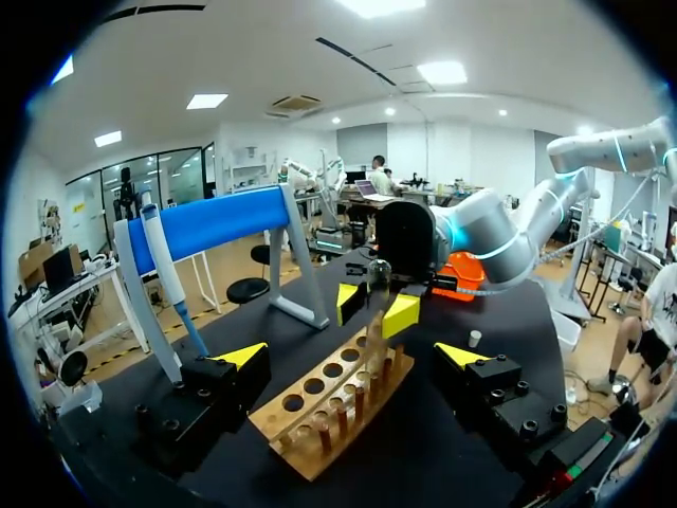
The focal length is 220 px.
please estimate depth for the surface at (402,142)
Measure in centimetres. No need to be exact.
500 cm.

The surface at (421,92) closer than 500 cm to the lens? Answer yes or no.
Yes.

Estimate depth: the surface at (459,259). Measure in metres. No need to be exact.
0.59 m.

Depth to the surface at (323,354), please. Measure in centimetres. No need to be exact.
36 cm.

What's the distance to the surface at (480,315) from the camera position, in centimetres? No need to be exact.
43 cm.

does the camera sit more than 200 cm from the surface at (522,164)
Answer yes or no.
Yes.

